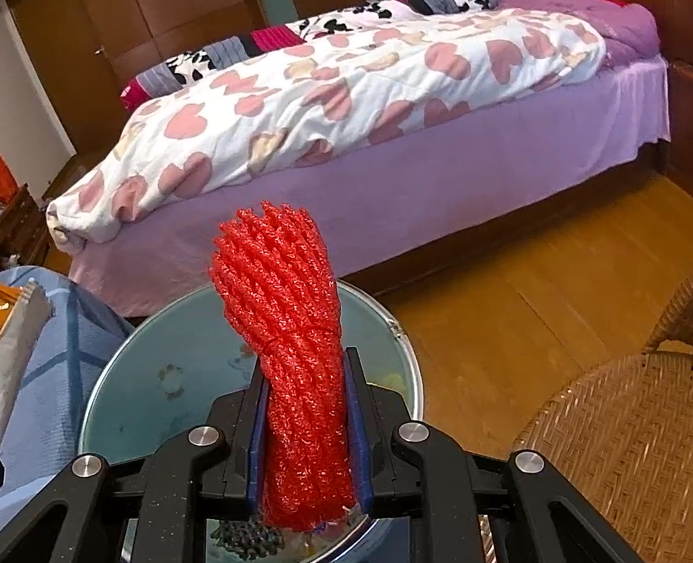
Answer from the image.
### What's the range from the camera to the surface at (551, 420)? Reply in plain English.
From where the picture was taken, the surface at (551, 420) is about 31.9 cm away.

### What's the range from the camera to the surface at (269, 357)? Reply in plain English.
From where the picture was taken, the surface at (269, 357) is about 10.6 cm away.

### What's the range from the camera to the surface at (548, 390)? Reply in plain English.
From where the picture was taken, the surface at (548, 390) is about 75.4 cm away.

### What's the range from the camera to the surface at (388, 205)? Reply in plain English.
From where the picture was taken, the surface at (388, 205) is about 82.9 cm away.

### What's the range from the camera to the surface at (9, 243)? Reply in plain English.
From where the picture was taken, the surface at (9, 243) is about 142.5 cm away.

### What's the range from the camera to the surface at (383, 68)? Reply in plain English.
From where the picture was taken, the surface at (383, 68) is about 69.8 cm away.

